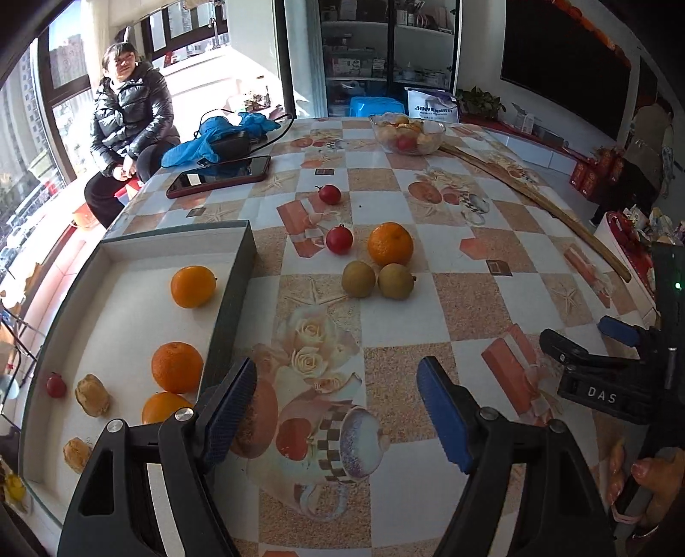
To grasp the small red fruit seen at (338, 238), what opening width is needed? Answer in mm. 23
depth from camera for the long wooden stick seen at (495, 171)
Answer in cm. 33.1
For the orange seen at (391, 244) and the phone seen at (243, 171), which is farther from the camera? phone
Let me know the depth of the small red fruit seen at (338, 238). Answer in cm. 21.5
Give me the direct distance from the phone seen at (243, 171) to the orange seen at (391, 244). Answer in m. 0.260
